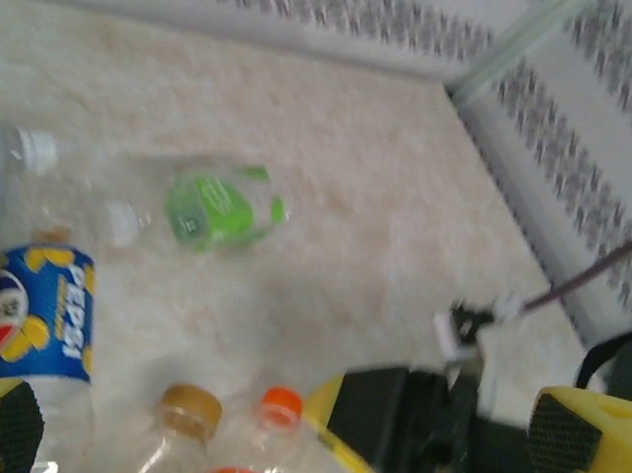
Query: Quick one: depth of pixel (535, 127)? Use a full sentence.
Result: Relative to the camera, pixel (535, 127) sits at a depth of 79.4 centimetres.
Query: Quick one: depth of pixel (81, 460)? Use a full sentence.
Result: Measured from the camera, pixel (81, 460) is 26.1 centimetres away.
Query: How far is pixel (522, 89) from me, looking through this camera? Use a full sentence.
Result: The camera is separated from pixel (522, 89) by 80.5 centimetres.
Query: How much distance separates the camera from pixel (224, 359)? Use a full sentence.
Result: In camera coordinates, pixel (224, 359) has a depth of 37.6 centimetres.
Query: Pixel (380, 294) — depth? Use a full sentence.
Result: The camera depth at pixel (380, 294) is 50.8 centimetres.
